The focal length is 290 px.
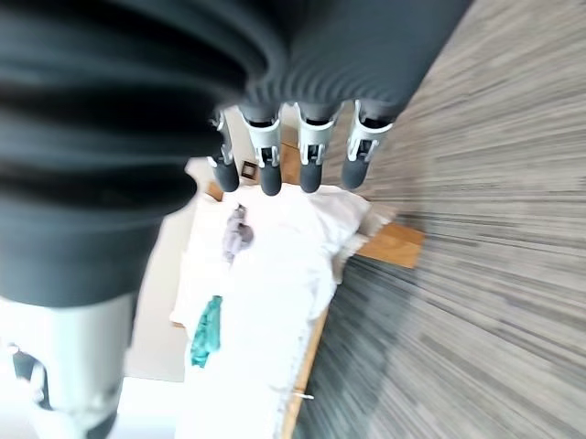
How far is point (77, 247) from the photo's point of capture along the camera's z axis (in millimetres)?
63

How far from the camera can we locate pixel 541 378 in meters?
0.515

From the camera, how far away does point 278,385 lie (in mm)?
797

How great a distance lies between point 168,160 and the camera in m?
0.062

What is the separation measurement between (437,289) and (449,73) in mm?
680

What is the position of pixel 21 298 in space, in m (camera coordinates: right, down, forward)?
(-0.059, 0.015, 0.066)

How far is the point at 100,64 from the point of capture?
44 mm

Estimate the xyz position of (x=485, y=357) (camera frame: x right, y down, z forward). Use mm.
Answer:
(439, 263, 616)

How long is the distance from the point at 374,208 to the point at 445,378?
1.474 ft

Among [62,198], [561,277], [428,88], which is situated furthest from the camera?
[428,88]

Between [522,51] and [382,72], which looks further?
[522,51]

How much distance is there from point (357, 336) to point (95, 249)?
1.053 m

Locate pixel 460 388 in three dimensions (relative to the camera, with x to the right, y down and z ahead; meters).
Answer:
(0.406, 0.348, 0.651)

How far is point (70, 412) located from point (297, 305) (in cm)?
70.3

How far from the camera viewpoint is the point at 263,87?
0.073 m

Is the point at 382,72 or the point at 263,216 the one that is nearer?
the point at 382,72

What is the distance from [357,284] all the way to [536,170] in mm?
631

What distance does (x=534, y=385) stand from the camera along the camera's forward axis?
52.3 cm

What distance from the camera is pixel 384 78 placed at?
0.076 meters

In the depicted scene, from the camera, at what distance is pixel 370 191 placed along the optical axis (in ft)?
3.772

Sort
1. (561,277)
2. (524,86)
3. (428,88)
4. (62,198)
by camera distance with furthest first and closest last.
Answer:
(428,88), (524,86), (561,277), (62,198)

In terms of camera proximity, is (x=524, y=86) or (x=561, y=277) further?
(x=524, y=86)

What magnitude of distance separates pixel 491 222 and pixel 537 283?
170mm
